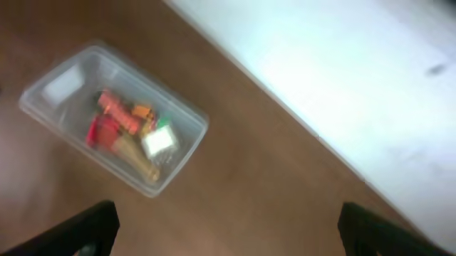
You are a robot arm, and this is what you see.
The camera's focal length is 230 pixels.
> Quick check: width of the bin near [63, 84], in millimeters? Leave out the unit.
212
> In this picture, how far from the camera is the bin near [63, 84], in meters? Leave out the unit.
0.492
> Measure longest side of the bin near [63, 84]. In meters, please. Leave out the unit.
0.329
